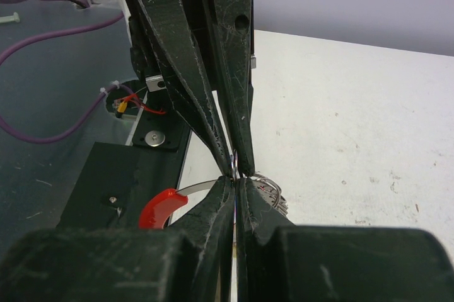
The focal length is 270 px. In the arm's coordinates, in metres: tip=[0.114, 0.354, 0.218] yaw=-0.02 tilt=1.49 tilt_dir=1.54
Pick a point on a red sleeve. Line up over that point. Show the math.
Red sleeve: at (160, 207)
Going straight down, the gripper lands at: (221, 270)
Error right in the picture ≈ -0.042 m
Error up in the picture ≈ -0.007 m (measured in the arm's xy plane; from this camera angle, the point appears above the landing spot)
Picture right, in the arm's axes = (cos(yaw), sin(yaw)) = (cos(-0.02), sin(-0.02)) = (1.000, -0.020)
Picture up, in the arm's axes = (-sin(yaw), cos(yaw)) = (0.020, 1.000)
Move = error right · picture right + error up · picture up = -0.042 · (1.000, -0.020) + (-0.007) · (0.020, 1.000) = (-0.042, -0.006) m
New position = tip + move = (0.114, 0.354) + (-0.042, -0.006) = (0.072, 0.348) m
Length of the move = √((-0.042)² + (-0.006)²) = 0.042 m
Already lined up (within 0.02 m)? 0.042 ≥ 0.02, so no
